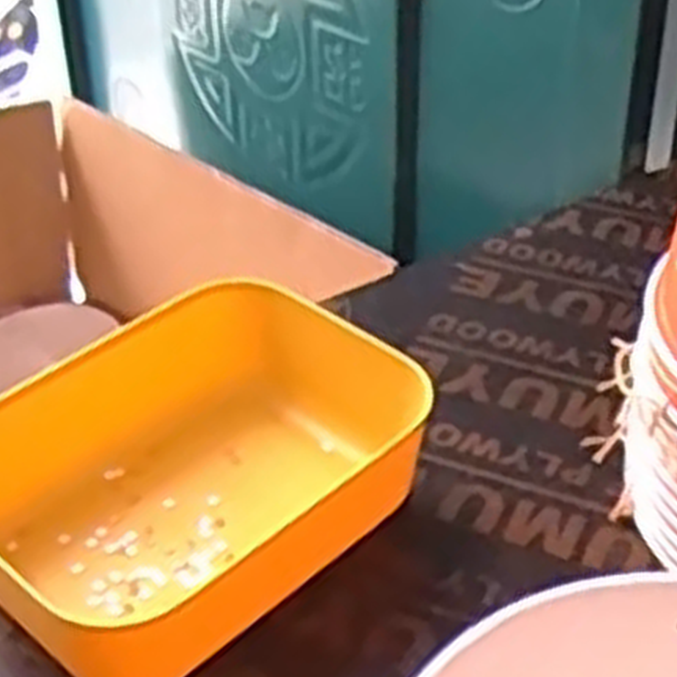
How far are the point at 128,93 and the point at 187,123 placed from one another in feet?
0.40

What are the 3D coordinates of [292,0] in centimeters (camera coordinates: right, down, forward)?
(-3.6, -26.4, 96.7)

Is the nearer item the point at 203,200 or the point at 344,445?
the point at 344,445

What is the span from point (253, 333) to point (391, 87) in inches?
15.97

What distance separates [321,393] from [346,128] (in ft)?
1.43

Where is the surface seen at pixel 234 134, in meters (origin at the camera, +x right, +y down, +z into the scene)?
(-0.094, -0.184, 1.116)

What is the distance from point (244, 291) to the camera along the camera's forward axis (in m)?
0.58

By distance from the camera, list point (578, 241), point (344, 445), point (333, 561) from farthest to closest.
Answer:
point (578, 241), point (344, 445), point (333, 561)

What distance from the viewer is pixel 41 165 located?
1.18 meters

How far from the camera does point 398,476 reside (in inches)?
20.31

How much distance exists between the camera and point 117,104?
51.02 inches

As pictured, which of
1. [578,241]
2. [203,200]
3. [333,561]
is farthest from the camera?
[203,200]

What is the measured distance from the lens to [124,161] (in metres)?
1.18

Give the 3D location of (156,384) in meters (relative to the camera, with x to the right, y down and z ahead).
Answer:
(-0.083, 0.021, 0.563)

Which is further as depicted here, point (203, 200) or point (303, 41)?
point (203, 200)

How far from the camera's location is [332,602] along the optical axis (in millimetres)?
509

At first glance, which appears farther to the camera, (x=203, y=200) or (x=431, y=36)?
(x=203, y=200)

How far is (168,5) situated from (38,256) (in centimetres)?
29.5

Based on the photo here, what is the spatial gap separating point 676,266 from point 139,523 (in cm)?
25.0

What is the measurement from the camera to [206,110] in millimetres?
1132

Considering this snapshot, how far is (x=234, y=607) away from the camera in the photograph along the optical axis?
18.42 inches

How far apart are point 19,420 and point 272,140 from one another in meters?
0.59

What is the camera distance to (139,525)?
1.781ft
